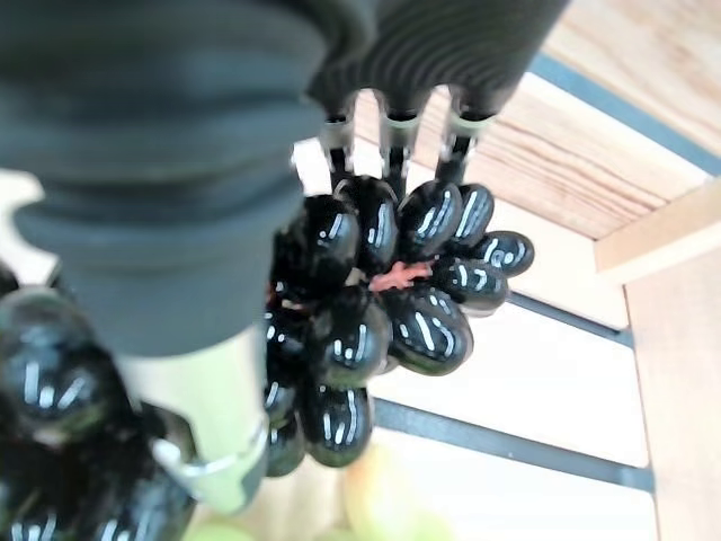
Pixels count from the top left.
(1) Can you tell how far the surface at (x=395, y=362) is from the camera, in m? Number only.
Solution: 0.108
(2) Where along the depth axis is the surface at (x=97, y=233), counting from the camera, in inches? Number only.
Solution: 1.9
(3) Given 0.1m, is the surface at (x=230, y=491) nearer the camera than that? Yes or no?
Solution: yes
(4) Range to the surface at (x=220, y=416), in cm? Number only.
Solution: 7.0
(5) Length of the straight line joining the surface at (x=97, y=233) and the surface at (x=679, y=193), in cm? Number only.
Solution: 32.6
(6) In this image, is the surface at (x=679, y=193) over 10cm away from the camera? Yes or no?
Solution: yes
